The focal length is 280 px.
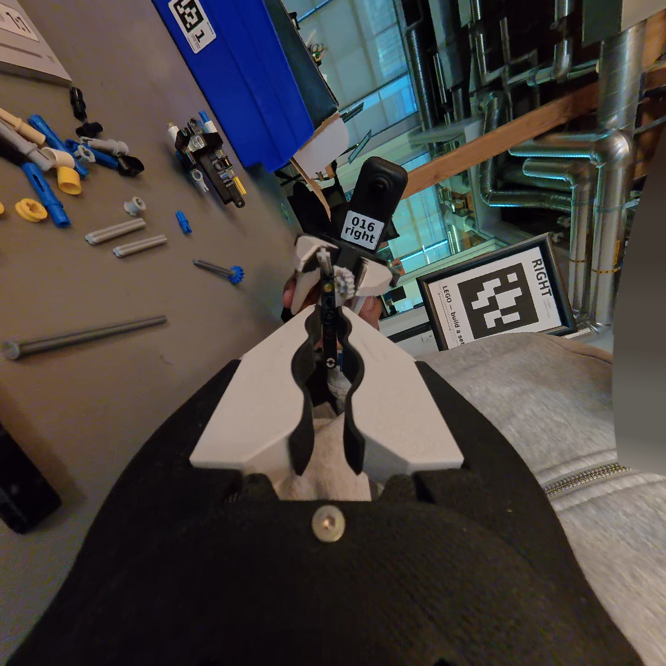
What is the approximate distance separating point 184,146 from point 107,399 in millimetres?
184

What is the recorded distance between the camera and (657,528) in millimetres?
153

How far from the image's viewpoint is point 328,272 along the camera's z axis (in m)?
0.14

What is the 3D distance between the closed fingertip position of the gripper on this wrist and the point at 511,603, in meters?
0.13

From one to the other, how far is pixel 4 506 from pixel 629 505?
10.95 inches

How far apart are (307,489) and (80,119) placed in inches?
9.50

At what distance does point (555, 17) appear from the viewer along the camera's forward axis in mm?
1968

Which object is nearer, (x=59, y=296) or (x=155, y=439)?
(x=155, y=439)

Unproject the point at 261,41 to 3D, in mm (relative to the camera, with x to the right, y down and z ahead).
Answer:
(-75, -302, 290)

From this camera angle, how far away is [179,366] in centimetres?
14.7

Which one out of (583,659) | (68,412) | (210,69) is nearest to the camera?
(583,659)

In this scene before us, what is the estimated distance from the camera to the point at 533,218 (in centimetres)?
343.3

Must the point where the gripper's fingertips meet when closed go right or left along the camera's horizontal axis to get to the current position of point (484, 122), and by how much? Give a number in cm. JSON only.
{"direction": "right", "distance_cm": 185.0}

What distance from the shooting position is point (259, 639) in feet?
0.13

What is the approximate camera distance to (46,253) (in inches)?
4.19

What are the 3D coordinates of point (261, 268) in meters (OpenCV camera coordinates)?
(-0.077, -0.069, 0.302)

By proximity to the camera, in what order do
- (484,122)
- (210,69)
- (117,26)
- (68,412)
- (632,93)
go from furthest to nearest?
(484,122)
(632,93)
(210,69)
(117,26)
(68,412)

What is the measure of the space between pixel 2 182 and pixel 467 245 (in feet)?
18.24

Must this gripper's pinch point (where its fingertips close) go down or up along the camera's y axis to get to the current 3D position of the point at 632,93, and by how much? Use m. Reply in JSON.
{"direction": "up", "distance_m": 1.584}

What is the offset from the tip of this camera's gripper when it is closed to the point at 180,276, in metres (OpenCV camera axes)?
(-0.095, -0.020, 0.020)

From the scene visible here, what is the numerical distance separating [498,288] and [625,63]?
2435mm

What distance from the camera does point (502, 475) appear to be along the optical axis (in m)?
0.06

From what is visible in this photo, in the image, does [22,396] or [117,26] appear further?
[117,26]

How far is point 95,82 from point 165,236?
95mm

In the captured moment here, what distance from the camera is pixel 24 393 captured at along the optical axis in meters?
0.09

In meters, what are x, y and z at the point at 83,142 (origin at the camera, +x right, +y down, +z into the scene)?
(-0.125, -0.095, 0.140)

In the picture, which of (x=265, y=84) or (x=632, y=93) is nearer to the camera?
(x=265, y=84)
